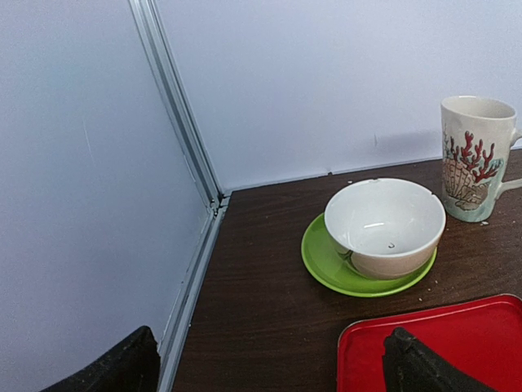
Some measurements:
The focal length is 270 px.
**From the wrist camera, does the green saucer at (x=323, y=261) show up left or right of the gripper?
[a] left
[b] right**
b

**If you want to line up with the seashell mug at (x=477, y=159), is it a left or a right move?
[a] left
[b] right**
b

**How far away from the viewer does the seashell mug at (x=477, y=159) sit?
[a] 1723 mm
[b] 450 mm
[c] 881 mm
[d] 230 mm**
d

